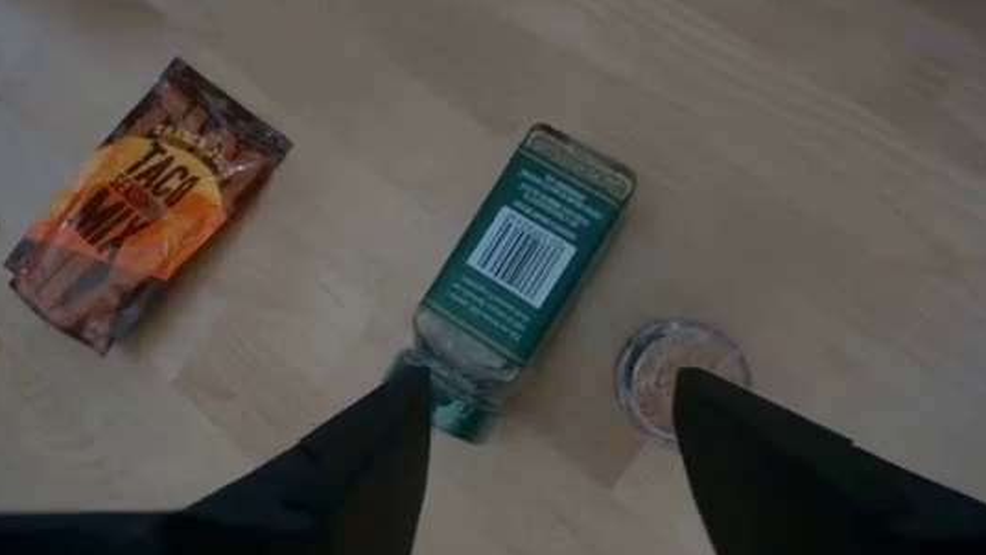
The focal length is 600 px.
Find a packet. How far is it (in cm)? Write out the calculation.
Location: (137, 198)
Endpoints: (46, 320), (235, 101)
Apparent span = √((235 - 46)² + (320 - 101)²) = 289 px
Real span ≈ 12.4 cm
Depth = focal length · real span / apparent span = 600 · 12.4 / 289 = 25.7 cm
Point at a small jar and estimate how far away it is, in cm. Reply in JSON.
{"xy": [655, 364], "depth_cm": 22.7}
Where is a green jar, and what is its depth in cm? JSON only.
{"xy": [520, 277], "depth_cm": 19.6}
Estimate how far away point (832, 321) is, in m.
0.217
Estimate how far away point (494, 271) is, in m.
0.198
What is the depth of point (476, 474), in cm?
23.5
